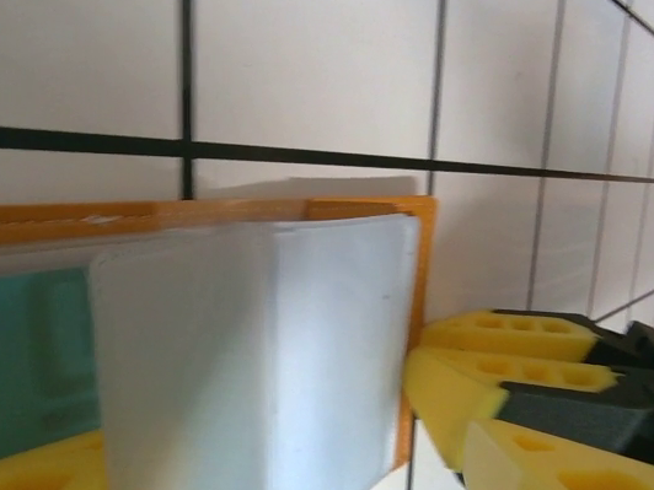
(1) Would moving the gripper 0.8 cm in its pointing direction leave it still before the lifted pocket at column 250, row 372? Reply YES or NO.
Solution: YES
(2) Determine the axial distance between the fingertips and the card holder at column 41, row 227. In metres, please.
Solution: About 0.017 m
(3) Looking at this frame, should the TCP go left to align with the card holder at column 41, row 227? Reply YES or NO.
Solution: YES
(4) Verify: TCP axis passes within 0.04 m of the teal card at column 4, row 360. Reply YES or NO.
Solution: NO
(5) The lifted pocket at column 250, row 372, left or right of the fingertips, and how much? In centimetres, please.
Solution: 1.5 cm to the left
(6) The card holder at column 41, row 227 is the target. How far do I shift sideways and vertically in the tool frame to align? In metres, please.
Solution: 0.053 m to the left, 0.037 m up
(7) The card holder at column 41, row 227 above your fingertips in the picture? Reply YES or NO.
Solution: YES
